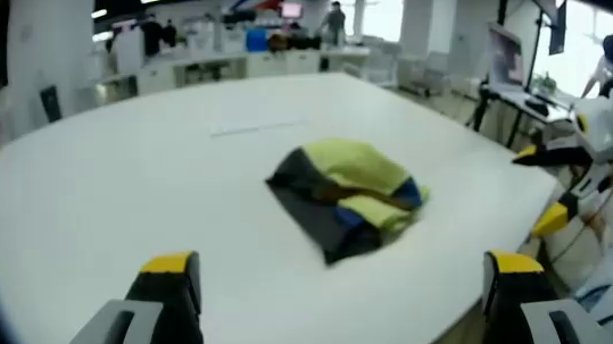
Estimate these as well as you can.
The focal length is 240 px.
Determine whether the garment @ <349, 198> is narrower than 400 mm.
Yep.
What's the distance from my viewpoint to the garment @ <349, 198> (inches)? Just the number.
14
